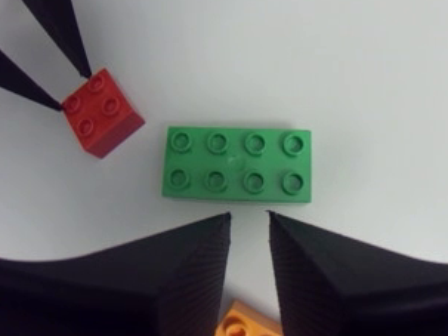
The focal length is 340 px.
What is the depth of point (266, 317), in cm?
13.7
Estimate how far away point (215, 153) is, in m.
0.141
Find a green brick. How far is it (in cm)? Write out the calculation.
Location: (237, 162)
Endpoints: (165, 162), (311, 167)
Size in pixels = sqrt((311 - 165)**2 + (167 - 162)**2) = 146 px
True size ~ 6.2 cm
Distance = focal length * true size / size in pixels = 340 * 6.2 / 146 = 14.4 cm
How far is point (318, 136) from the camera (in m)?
0.163
